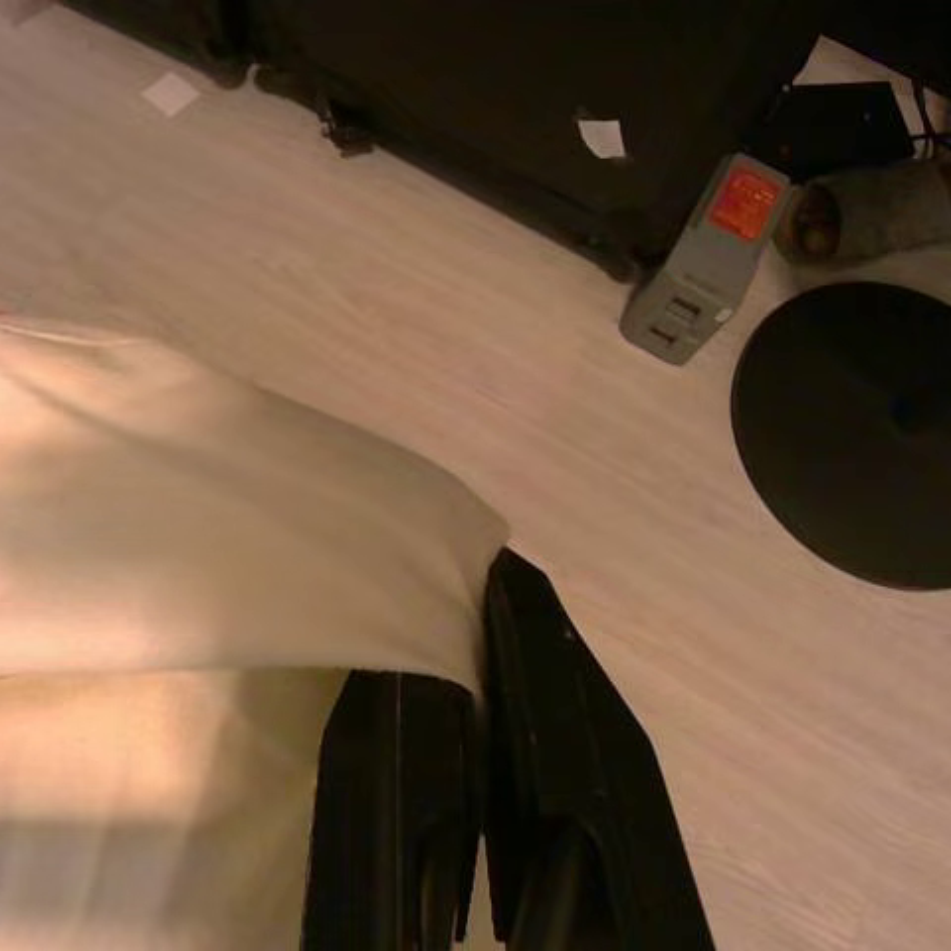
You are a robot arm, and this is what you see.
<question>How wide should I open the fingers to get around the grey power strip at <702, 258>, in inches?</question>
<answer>2.8 in</answer>
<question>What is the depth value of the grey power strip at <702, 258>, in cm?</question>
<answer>70.5 cm</answer>
